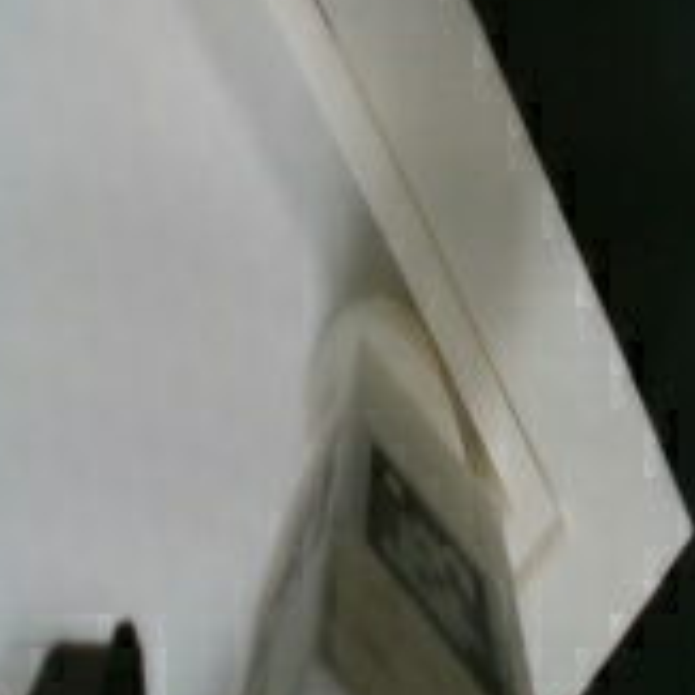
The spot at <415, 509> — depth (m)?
0.095 m.
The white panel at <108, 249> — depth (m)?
0.149 m.
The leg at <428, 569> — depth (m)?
0.087 m.
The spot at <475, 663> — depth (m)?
0.082 m.
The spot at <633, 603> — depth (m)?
0.141 m.
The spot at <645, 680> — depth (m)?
0.176 m.
